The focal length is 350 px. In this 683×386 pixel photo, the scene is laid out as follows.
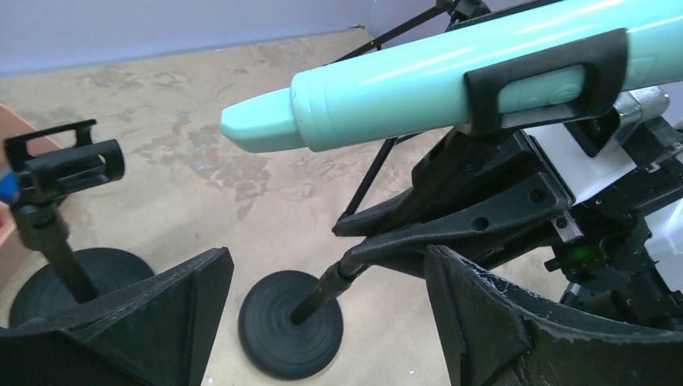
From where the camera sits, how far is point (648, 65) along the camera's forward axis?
11.0 cm

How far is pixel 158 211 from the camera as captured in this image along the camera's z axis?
0.40 metres

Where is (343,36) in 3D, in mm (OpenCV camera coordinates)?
(-8, -381, 820)

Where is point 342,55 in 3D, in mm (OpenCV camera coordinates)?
(-9, -310, 761)

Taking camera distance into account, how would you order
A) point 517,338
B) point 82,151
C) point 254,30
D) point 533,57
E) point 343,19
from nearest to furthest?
point 517,338
point 533,57
point 82,151
point 254,30
point 343,19

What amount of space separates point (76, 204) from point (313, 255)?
27.2cm

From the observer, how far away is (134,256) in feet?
1.16

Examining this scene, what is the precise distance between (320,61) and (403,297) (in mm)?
513

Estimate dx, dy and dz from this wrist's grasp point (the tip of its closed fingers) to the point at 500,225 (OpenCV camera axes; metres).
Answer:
(0.081, -0.011, 0.015)

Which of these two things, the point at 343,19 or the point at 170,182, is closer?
the point at 170,182

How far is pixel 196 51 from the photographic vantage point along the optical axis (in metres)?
0.62

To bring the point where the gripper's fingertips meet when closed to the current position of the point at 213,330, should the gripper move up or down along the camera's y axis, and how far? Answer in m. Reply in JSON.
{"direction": "down", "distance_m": 0.025}

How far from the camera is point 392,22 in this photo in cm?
86.6

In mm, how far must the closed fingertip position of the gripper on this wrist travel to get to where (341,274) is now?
76

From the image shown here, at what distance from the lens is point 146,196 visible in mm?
410

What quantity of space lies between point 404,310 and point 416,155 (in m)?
0.30

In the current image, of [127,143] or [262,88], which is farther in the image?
[262,88]

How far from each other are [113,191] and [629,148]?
1.541 feet

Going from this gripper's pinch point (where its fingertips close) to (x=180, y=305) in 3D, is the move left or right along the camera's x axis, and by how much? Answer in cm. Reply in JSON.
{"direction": "left", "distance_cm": 4.2}

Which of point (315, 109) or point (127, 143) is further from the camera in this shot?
point (127, 143)

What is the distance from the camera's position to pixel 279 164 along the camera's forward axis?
1.672ft

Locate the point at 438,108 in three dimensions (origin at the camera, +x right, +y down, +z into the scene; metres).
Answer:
(0.031, -0.030, 0.117)

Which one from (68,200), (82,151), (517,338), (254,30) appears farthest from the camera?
(254,30)

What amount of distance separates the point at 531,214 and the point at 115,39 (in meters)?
0.64

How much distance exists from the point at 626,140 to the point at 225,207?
0.40 m

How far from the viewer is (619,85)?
0.11m

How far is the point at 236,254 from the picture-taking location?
1.324 feet
